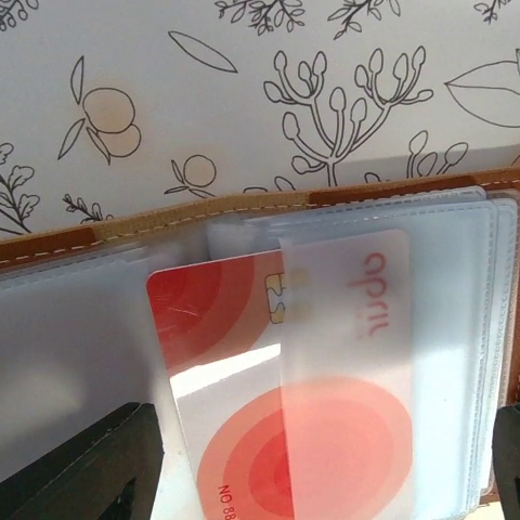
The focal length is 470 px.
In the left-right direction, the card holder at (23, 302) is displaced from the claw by 5.5 centimeters left.
